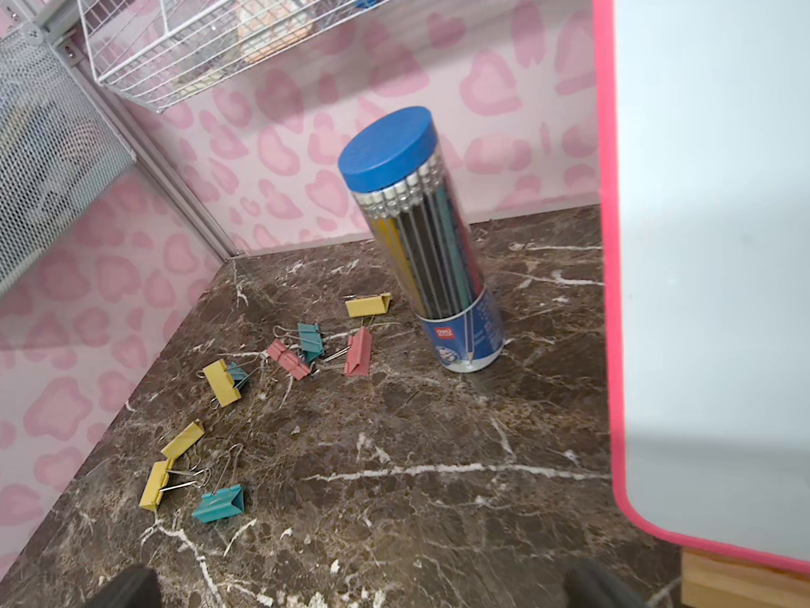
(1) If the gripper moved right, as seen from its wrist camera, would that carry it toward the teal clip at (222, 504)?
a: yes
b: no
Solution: b
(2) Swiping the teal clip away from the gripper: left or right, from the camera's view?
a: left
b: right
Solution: a
